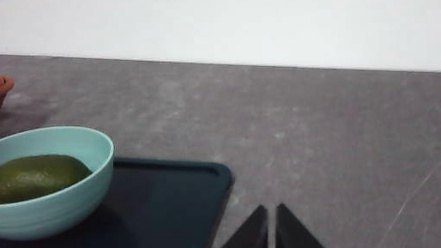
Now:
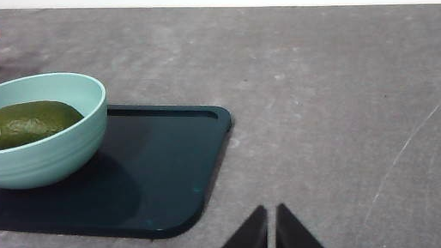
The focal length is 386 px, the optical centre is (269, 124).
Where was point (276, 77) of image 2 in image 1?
[276, 136]
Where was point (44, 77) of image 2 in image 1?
[54, 131]
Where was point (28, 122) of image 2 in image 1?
[37, 175]
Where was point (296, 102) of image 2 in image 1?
[295, 162]
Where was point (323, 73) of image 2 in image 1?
[321, 134]
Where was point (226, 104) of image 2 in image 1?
[227, 160]
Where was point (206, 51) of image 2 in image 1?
[209, 107]
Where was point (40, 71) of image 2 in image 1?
[48, 120]
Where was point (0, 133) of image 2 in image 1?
[9, 185]
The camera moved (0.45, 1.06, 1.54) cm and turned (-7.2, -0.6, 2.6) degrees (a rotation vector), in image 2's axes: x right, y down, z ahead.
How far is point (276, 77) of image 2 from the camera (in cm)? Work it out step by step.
Same point in image 1: (276, 136)
Lens distortion: small
With the camera's turn undone = (276, 136) rotated by (7.2, 0.6, -2.6) degrees = (280, 87)
Disparity in y = 87 - 77 = 10 px
Pixels from centre = 87 - 124 = -37 px
Depth = (focal length * move down - pixels from centre * move ahead) / disparity = (386 * 1.06 - (-37) * 1.54) / 10 = (409.16 - (-56.98)) / 10 = 466.14 / 10 = 46.6 cm
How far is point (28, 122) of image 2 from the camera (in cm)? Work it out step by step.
Same point in image 1: (37, 175)
Lens distortion: small
With the camera's turn undone = (37, 175) rotated by (7.2, 0.6, -2.6) degrees = (46, 136)
Disparity in x = 46 - 28 = 18 px
Pixels from centre = 46 - 269 = -223 px
Depth = (focal length * move right - pixels from centre * move ahead) / disparity = (386 * 0.45 - (-223) * 1.54) / 18 = (173.7 - (-343.42)) / 18 = 517.12 / 18 = 28.7 cm
